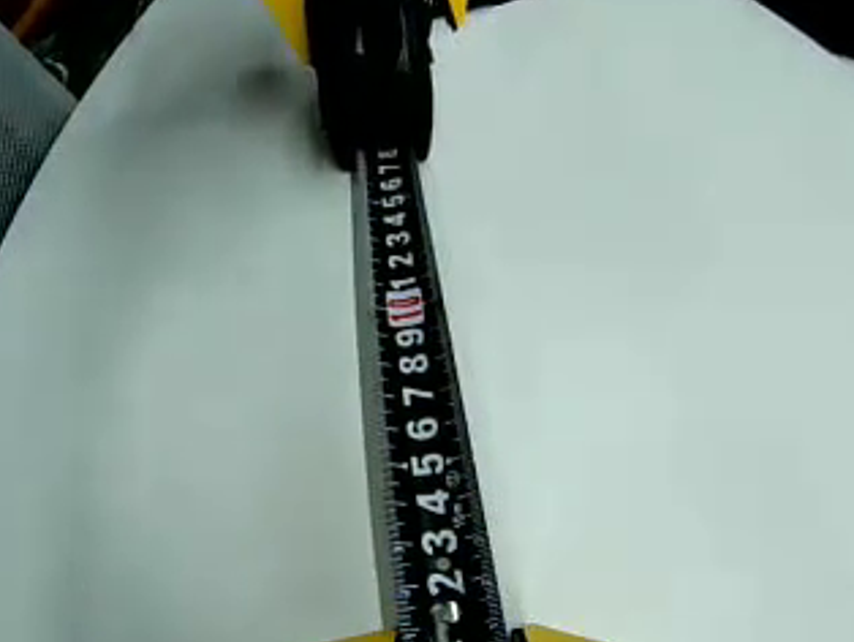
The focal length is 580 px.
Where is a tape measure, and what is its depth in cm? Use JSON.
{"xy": [450, 621], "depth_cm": 11.7}
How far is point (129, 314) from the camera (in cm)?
18.6
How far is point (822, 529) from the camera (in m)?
0.138
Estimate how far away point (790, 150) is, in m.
0.231
